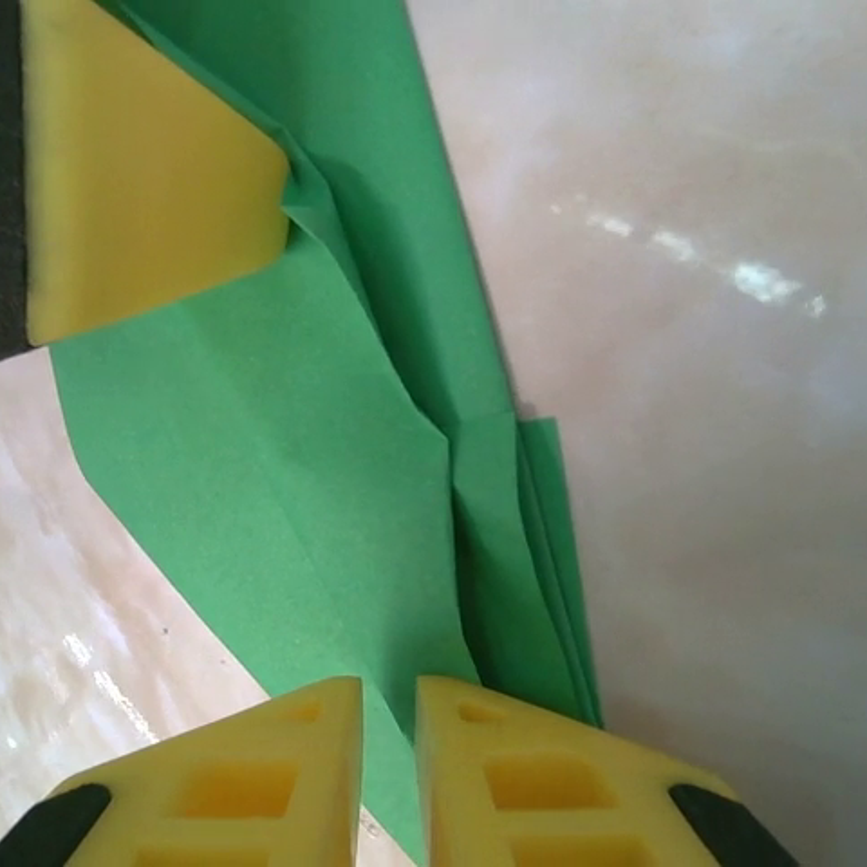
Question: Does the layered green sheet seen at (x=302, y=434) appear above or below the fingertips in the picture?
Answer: above

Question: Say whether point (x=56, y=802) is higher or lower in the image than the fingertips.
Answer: lower

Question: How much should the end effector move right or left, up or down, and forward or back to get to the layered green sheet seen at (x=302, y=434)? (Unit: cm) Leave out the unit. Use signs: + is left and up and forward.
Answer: [1.3, 2.9, 2.3]

